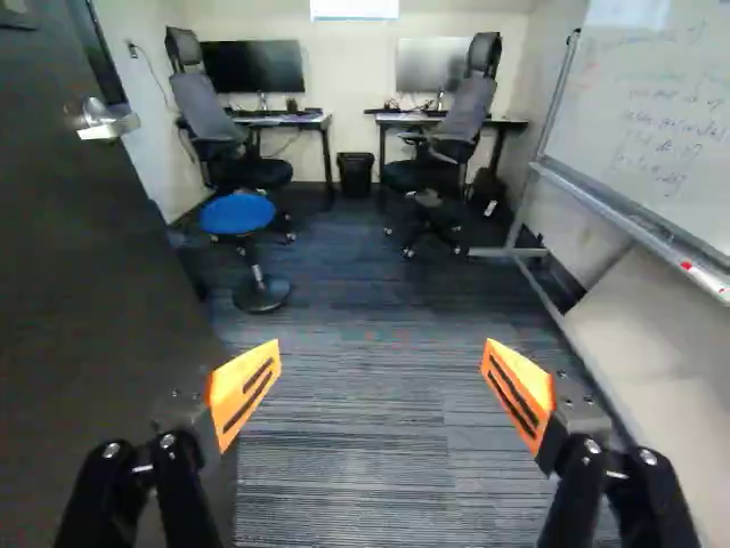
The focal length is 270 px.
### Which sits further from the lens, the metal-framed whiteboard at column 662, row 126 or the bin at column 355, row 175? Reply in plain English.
The farther one is the bin.

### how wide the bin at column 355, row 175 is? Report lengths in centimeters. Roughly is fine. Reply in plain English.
Roughly 31 cm.

